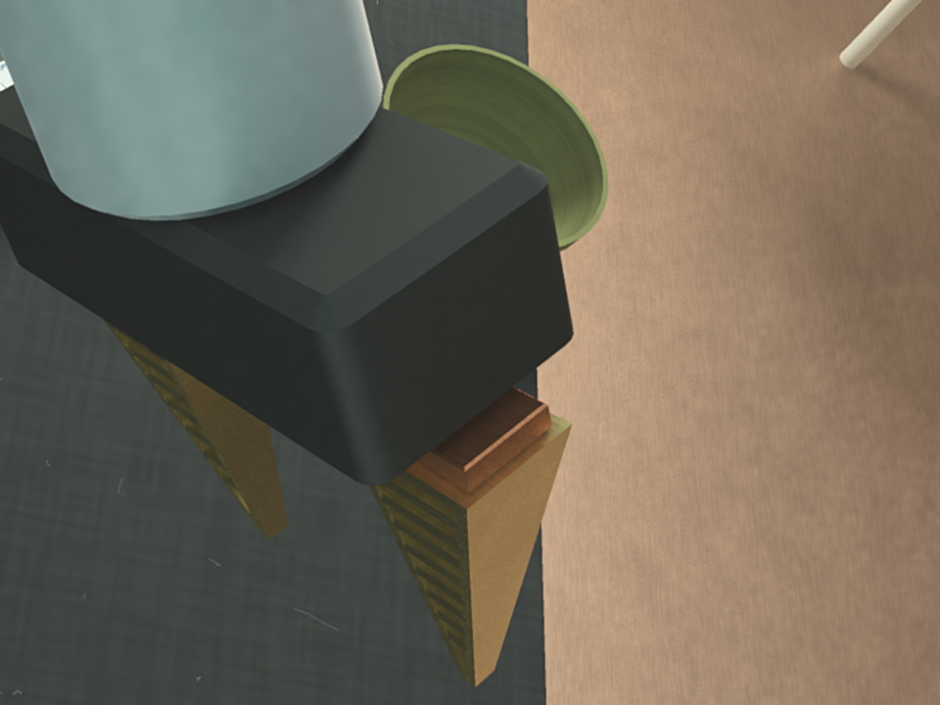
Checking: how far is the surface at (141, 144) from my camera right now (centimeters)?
The camera is 25.5 centimetres from the surface at (141, 144).

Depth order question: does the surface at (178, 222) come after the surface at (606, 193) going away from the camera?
no

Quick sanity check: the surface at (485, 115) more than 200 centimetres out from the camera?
no

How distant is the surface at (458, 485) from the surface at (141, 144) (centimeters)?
8.0 centimetres

